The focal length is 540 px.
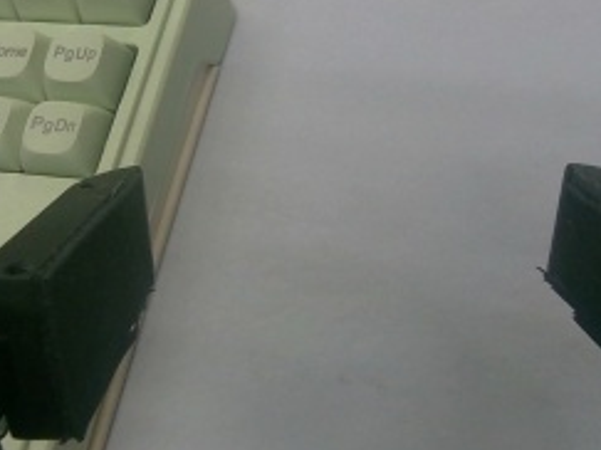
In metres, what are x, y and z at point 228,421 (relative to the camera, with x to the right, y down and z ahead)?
(-0.016, 0.045, 0.126)

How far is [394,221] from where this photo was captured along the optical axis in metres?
0.143

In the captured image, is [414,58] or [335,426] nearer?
[335,426]

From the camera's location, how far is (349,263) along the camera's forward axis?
13.9 cm

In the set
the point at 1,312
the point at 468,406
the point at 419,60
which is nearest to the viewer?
the point at 1,312

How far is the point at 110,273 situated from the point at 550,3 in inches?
6.32

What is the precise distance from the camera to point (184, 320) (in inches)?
5.42

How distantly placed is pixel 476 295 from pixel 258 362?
0.055m

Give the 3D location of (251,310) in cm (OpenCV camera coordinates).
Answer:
(-1.2, 2.1, 13.7)

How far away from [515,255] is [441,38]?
0.247 feet

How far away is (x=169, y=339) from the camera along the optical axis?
136 mm

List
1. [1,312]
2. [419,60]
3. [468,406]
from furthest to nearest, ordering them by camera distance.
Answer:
1. [419,60]
2. [468,406]
3. [1,312]

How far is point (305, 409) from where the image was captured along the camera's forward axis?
0.125 m

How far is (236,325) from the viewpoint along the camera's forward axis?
0.136 m

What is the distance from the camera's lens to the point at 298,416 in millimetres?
125

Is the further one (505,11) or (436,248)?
(505,11)

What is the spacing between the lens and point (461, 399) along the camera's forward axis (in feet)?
0.401

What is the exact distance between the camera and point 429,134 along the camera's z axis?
0.502 ft

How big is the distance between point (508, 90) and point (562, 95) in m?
0.015

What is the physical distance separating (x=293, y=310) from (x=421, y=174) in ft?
0.169

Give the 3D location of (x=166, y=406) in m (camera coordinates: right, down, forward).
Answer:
(-0.031, 0.043, 0.129)
